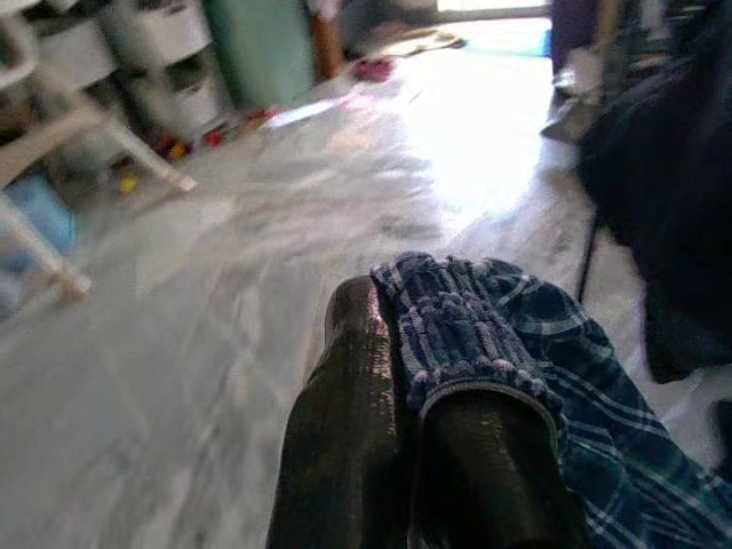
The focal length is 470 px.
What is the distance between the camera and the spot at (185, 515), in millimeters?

Around 825 millimeters

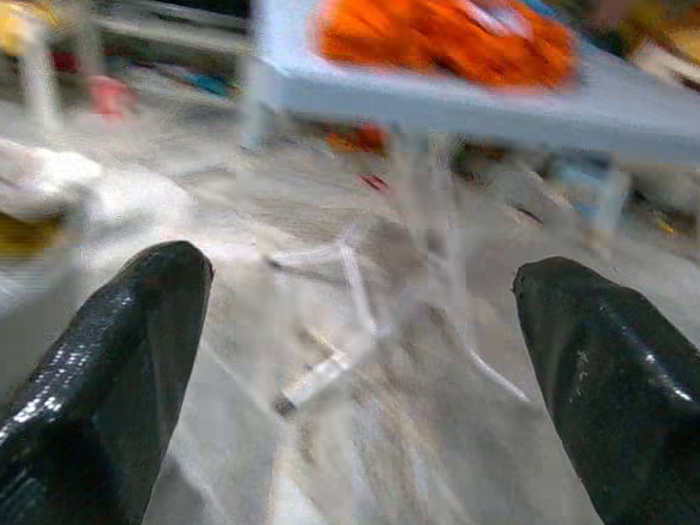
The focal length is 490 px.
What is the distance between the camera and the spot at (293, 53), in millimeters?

Around 538 millimeters

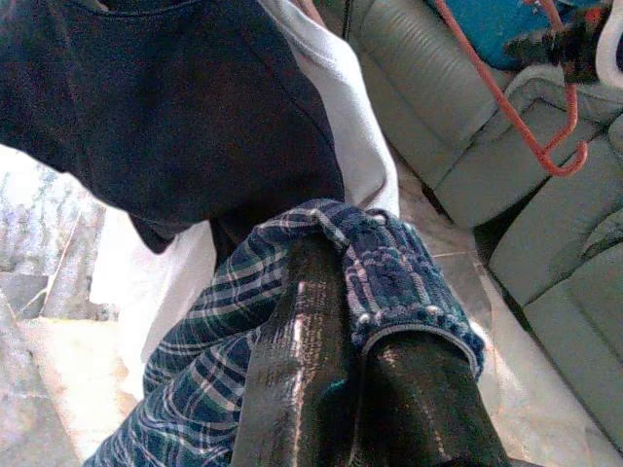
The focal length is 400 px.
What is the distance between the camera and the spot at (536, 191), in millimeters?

Around 975 millimeters

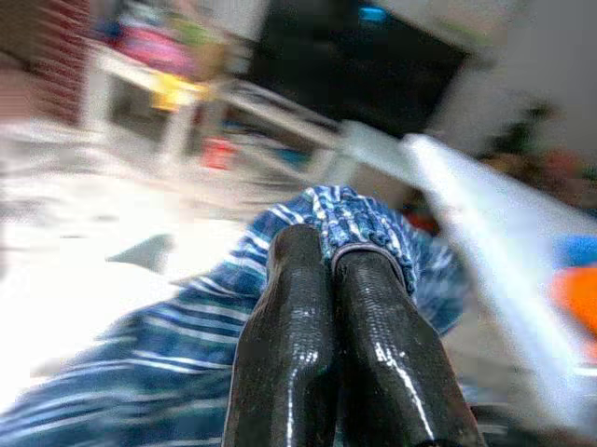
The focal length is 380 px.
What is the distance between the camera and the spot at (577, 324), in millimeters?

Around 498 millimeters

